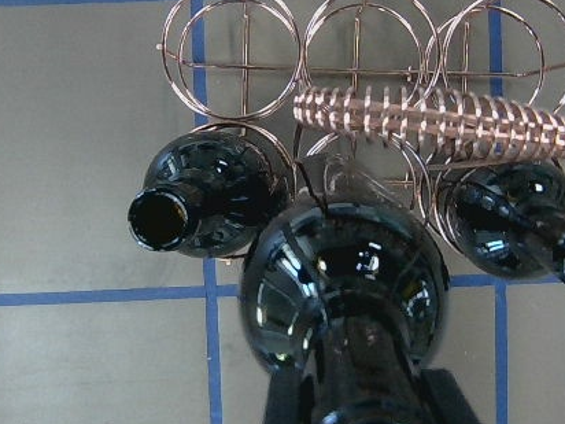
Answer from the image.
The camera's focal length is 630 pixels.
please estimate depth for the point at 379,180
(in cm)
50.3 centimeters
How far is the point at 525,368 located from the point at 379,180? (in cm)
20.1 centimeters
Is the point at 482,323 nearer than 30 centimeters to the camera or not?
no
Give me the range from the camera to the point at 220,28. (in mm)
497 millimeters
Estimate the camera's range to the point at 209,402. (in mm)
539 millimeters
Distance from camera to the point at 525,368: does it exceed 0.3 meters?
yes
